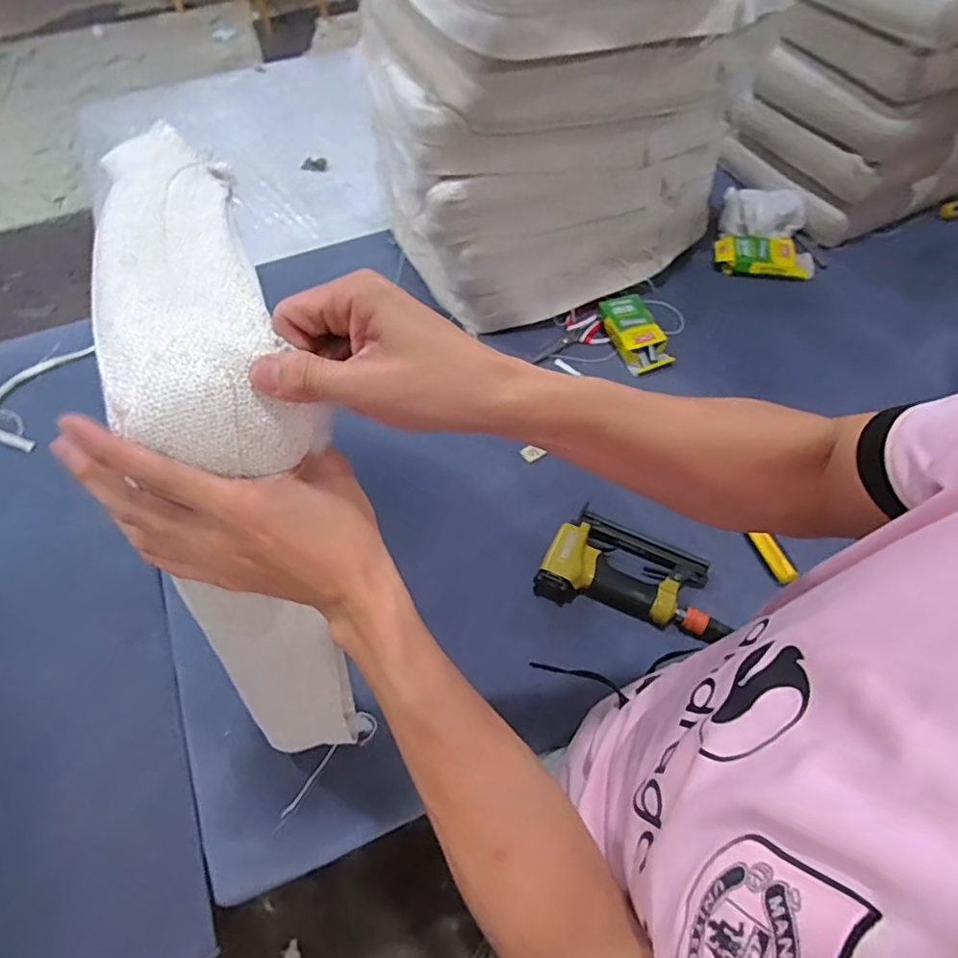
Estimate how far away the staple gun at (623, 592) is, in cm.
73.0
